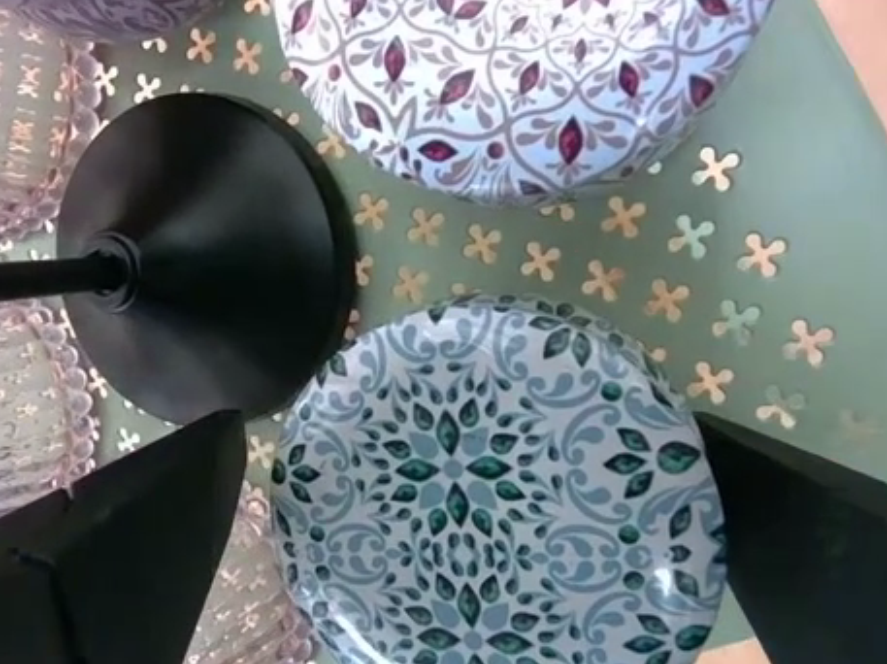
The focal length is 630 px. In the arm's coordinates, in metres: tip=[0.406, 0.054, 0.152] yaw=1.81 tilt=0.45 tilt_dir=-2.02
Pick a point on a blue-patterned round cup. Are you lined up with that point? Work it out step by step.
Blue-patterned round cup: pixel (490, 486)
Spot straight below the gripper: (466, 438)
Offset right in the picture ≈ 0.010 m
Offset up in the picture ≈ 0.001 m
Picture right, in the arm's axes = (cos(yaw), sin(yaw)) = (cos(1.81), sin(1.81)) = (-0.237, 0.972)
Picture up, in the arm's axes = (-sin(yaw), cos(yaw)) = (-0.972, -0.237)
Move = offset right × picture right + offset up × picture up = 0.010 × (-0.237, 0.972) + 0.001 × (-0.972, -0.237) = (-0.003, 0.009) m
Target = tip + move = (0.406, 0.054) + (-0.003, 0.009) = (0.403, 0.063) m
Distance to move = √((-0.003)² + 0.009²) = 0.009 m
Lined up (within 0.02 m)? 0.009 < 0.02, so yes
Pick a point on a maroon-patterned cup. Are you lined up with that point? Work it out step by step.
Maroon-patterned cup: pixel (511, 59)
Spot straight below the gripper: (466, 438)
Offset right in the picture ≈ 0.015 m
Offset up in the picture ≈ 0.052 m
Picture right, in the arm's axes = (cos(yaw), sin(yaw)) = (cos(1.81), sin(1.81)) = (-0.237, 0.972)
Picture up, in the arm's axes = (-sin(yaw), cos(yaw)) = (-0.972, -0.237)
Move = offset right × picture right + offset up × picture up = 0.015 × (-0.237, 0.972) + 0.052 × (-0.972, -0.237) = (-0.054, 0.002) m
Target = tip + move = (0.406, 0.054) + (-0.054, 0.002) = (0.352, 0.056) m
Distance to move = √((-0.054)² + 0.002²) = 0.054 m
Lined up (within 0.02 m)? 0.054 ≥ 0.02, so no
